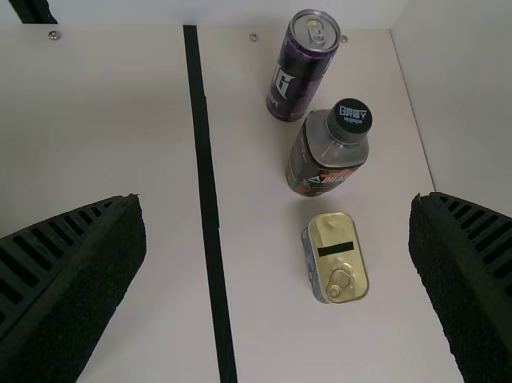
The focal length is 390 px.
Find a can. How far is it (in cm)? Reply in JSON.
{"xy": [311, 40], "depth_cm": 40.0}
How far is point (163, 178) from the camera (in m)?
0.47
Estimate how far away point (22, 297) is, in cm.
6.5
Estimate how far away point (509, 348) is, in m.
0.06
